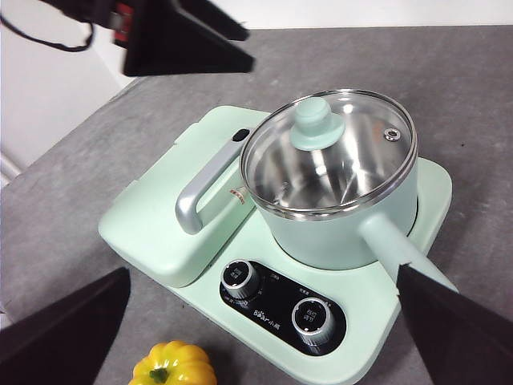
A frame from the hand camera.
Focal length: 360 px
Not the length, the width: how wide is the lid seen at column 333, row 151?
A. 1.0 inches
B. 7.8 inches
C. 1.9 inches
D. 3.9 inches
D
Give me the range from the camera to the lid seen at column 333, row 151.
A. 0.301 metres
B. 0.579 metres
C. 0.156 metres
A
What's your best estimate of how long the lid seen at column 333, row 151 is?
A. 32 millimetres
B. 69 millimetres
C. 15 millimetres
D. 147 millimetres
D
